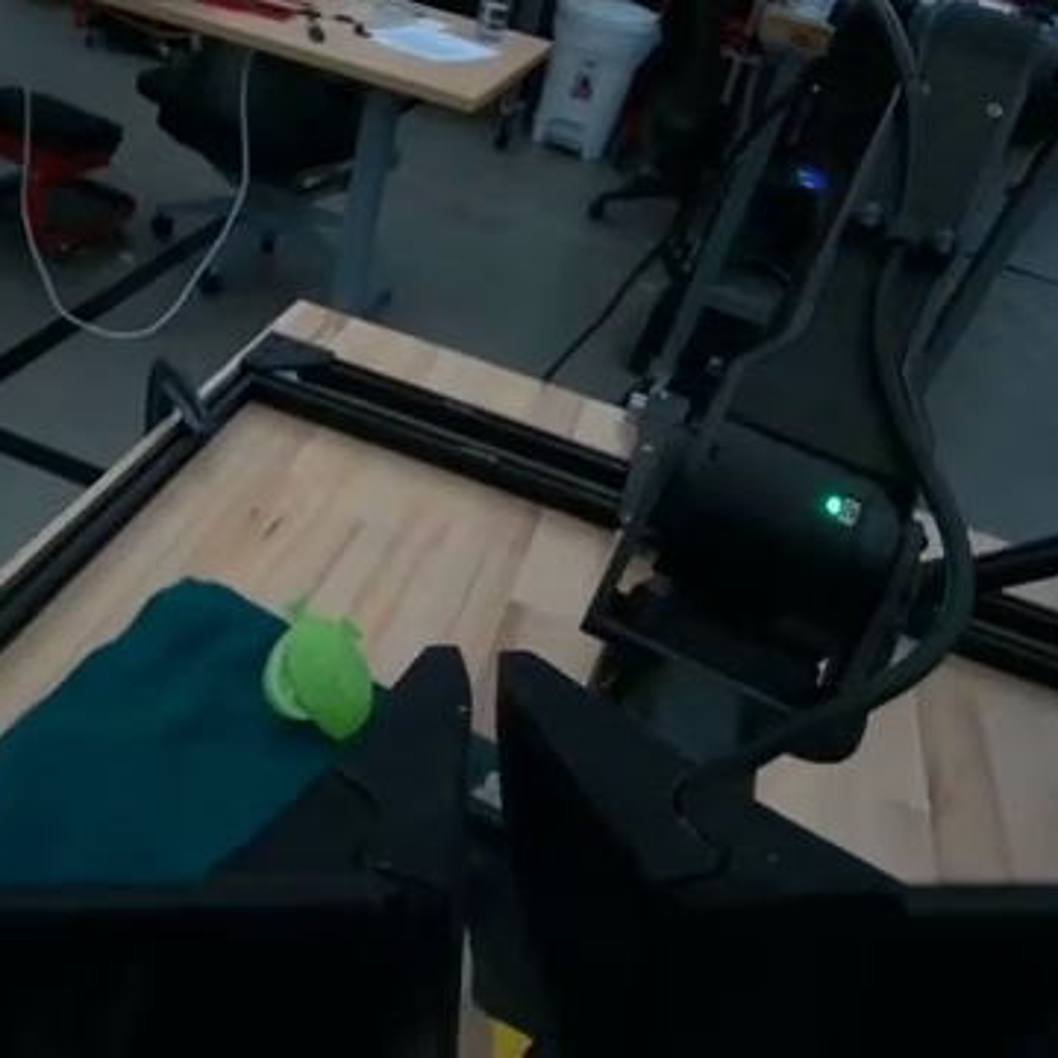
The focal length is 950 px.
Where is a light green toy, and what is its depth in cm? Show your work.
Location: (315, 680)
Endpoints: (303, 722), (345, 621)
Span in pixels = √((345 − 303)² + (722 − 621)²) = 109 px
True span ≈ 5.9 cm
Depth = focal length × true span / span in pixels = 950 × 5.9 / 109 = 51.4 cm
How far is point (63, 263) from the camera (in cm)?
269.1
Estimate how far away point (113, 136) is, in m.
2.66
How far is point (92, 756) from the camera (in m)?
0.47
